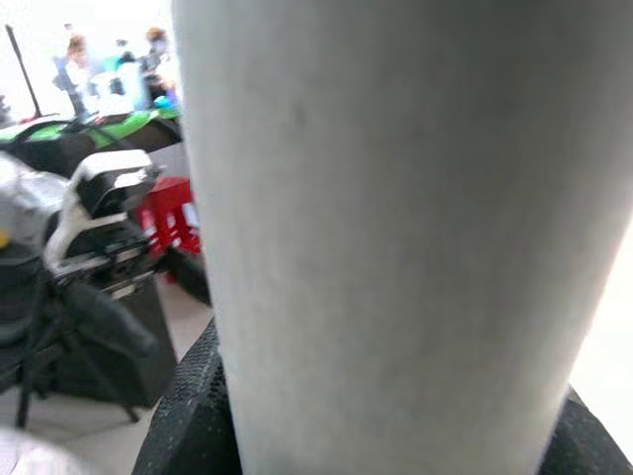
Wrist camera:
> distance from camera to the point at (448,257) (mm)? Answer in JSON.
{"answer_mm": 47}
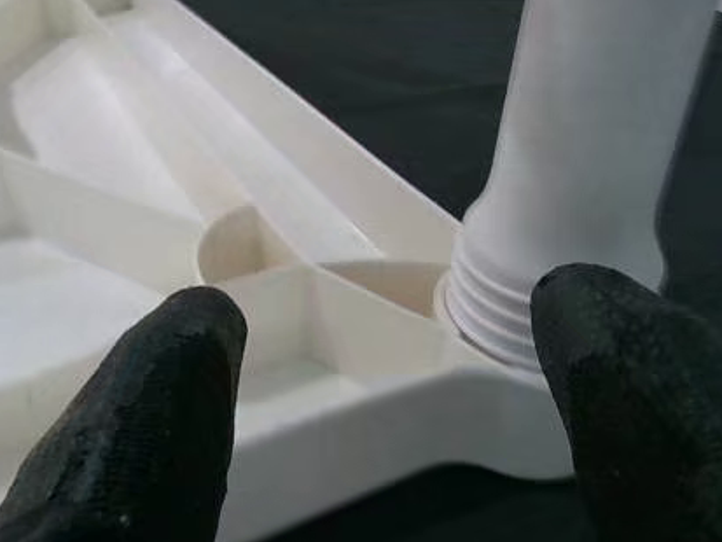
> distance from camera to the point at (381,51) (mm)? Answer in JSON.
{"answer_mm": 480}
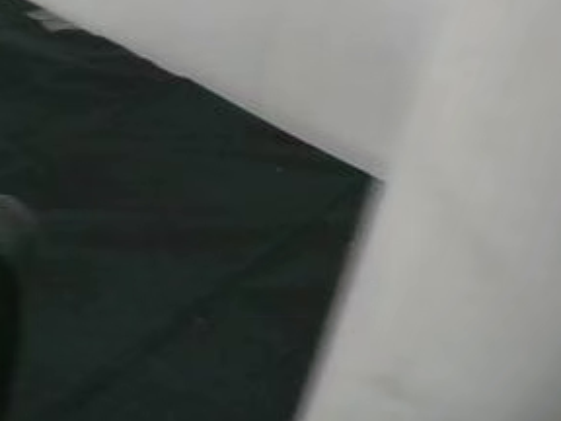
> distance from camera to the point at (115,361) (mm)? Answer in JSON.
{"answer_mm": 428}
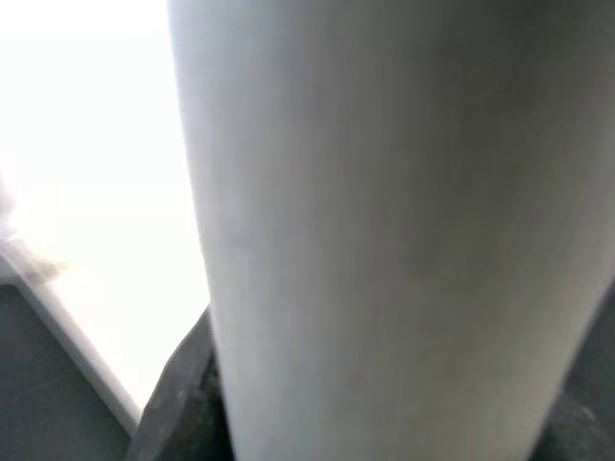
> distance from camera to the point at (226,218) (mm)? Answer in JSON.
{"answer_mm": 54}
